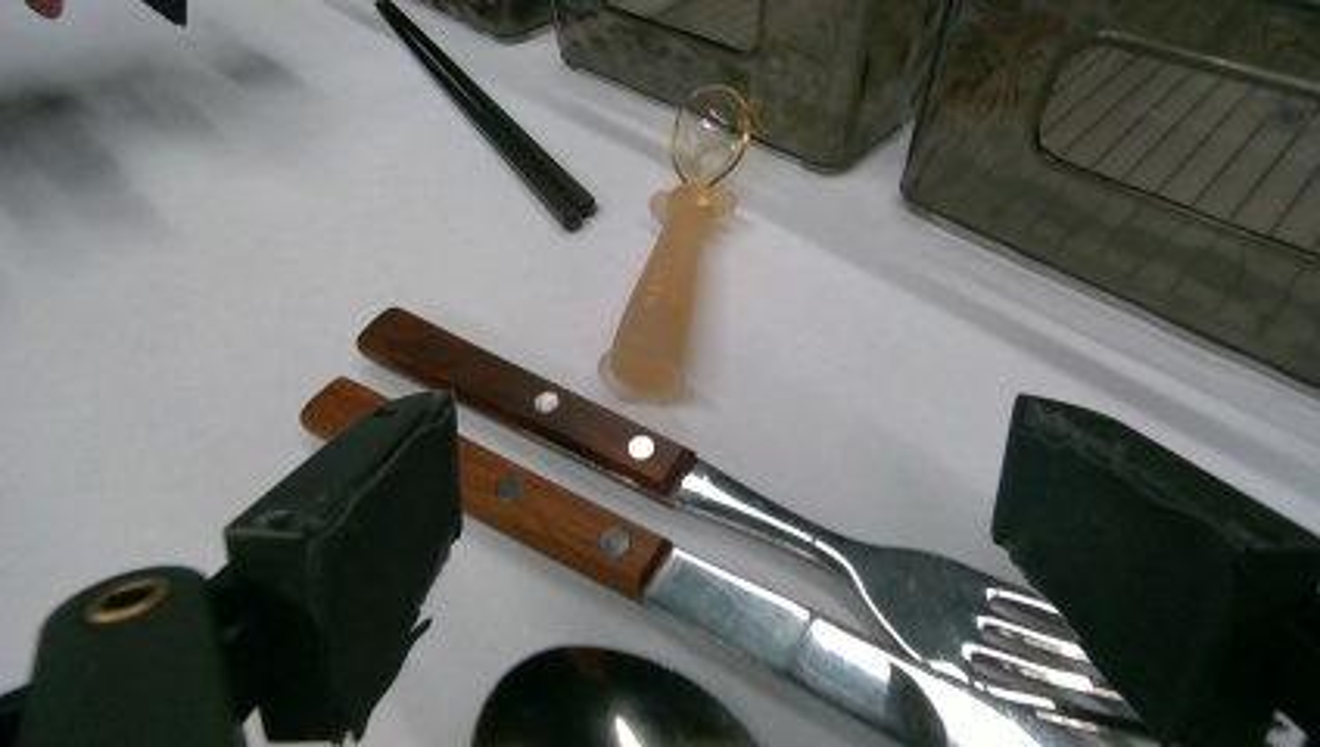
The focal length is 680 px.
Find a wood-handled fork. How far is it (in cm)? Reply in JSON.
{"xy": [670, 468], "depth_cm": 14.7}
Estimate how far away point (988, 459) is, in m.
0.15
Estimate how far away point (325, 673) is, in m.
0.06
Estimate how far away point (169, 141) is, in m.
0.28
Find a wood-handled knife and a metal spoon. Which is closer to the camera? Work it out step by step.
Wood-handled knife: at (624, 552), depth: about 13.4 cm
Metal spoon: at (614, 708), depth: about 11.1 cm
Depths: 11.1 < 13.4
Answer: metal spoon
